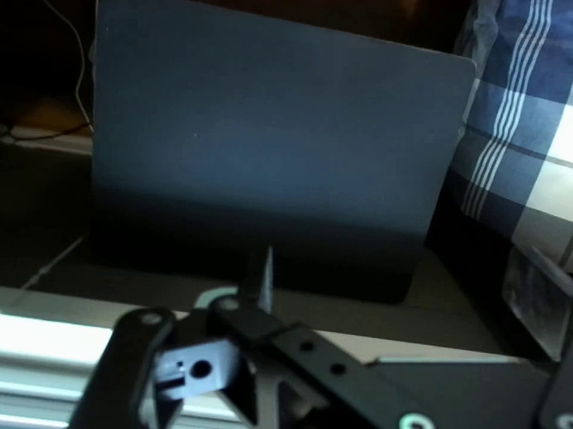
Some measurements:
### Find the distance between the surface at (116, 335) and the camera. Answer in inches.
4.0in.

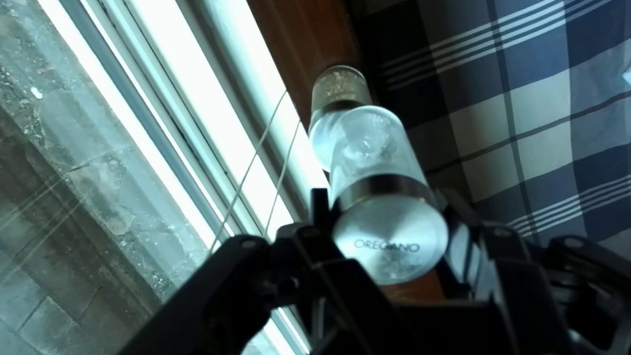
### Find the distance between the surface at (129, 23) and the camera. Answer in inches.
12.4in.

